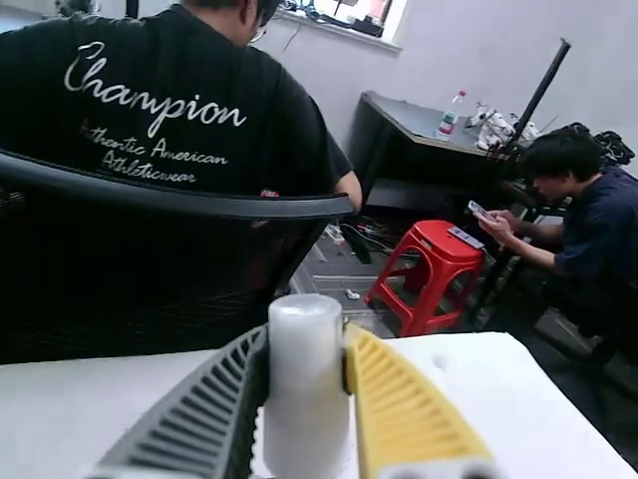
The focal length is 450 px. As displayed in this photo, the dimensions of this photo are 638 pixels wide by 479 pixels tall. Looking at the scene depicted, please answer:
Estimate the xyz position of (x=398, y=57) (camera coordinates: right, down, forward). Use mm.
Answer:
(381, -896, 2202)

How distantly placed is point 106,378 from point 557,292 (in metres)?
1.66

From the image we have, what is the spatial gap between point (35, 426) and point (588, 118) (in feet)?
9.43

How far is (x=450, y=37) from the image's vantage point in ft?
7.29

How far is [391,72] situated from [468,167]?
68.6 cm

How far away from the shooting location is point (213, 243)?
638 mm

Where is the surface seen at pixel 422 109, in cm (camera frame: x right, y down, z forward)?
(52.9, -68.4, 233.7)

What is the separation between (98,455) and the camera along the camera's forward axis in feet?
1.39

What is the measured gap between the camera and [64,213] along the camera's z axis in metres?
0.54

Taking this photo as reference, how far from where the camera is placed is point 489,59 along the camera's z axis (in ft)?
7.70

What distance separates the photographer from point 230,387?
9.6cm

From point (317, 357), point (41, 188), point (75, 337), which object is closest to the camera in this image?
point (317, 357)

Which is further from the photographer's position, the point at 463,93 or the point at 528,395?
the point at 463,93

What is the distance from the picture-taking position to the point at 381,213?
8.892 ft

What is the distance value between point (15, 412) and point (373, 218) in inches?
92.80

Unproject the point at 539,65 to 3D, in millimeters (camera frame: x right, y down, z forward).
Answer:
(1186, -949, 2440)

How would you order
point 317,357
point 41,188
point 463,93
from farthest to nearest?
1. point 463,93
2. point 41,188
3. point 317,357

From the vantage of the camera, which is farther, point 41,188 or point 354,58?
point 354,58

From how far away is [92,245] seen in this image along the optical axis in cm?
58.6

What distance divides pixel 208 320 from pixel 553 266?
136.2 centimetres

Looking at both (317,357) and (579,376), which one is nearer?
(317,357)

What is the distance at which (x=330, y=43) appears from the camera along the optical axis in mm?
2076

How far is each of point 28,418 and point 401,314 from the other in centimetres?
156.2
